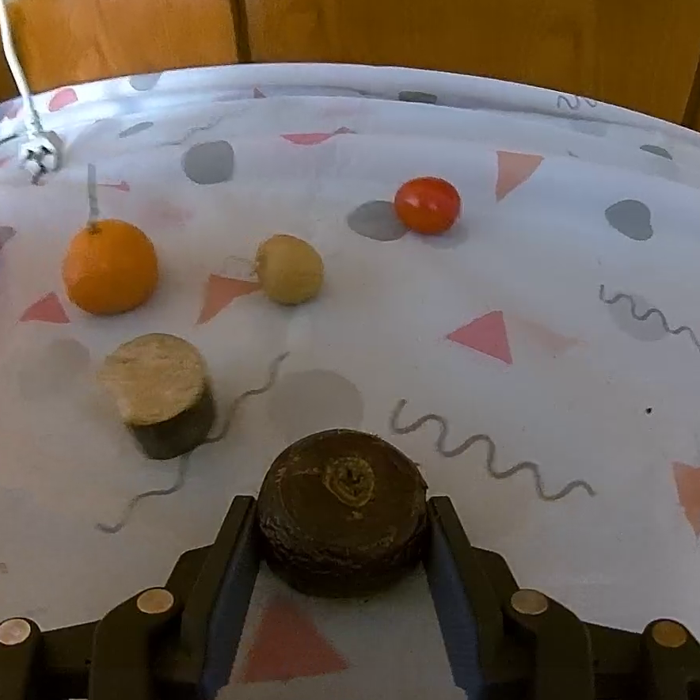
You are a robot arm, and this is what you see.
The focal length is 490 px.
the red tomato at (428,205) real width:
3.1 cm
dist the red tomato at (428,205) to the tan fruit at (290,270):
7.6 cm
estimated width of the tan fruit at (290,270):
2.7 cm
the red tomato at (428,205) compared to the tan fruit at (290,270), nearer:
The tan fruit
